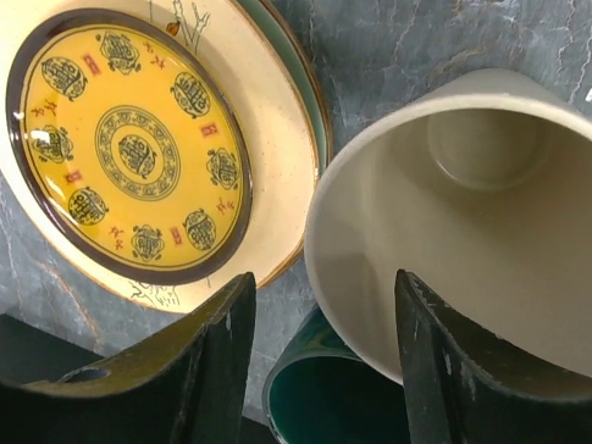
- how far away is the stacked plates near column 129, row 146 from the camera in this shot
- The stacked plates near column 129, row 146 sits about 271mm away.
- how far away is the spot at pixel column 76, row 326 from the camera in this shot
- The spot at pixel column 76, row 326 sits about 409mm away.
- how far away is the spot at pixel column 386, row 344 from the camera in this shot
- The spot at pixel column 386, row 344 sits about 143mm away.
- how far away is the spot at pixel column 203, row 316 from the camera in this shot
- The spot at pixel column 203, row 316 sits about 107mm away.
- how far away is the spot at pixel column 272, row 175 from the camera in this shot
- The spot at pixel column 272, row 175 sits about 234mm away.
